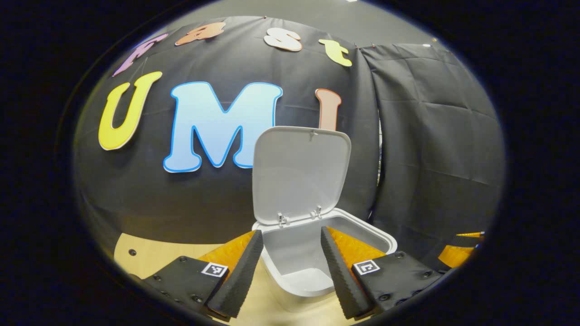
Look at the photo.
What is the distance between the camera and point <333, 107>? 59.2 centimeters.
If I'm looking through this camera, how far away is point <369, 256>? 7.5 centimeters.
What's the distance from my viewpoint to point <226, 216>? 47.3 centimeters.
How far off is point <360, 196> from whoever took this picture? 67.9 centimeters.
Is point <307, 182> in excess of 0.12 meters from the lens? Yep.
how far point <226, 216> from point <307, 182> 37.2 centimeters.
